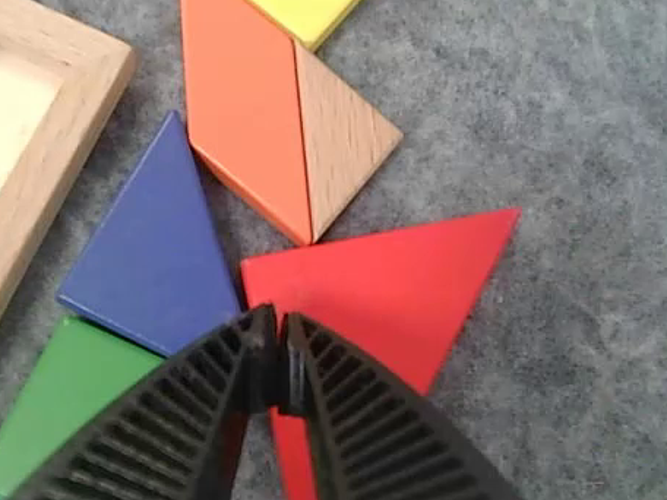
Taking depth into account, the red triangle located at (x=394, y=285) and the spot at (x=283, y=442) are 4 cm apart.
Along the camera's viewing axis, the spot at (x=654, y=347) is 17 cm out.
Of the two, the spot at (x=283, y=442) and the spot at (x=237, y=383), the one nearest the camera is the spot at (x=237, y=383).
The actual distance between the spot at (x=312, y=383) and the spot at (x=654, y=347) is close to 10 cm.
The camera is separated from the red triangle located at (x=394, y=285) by 15 cm.
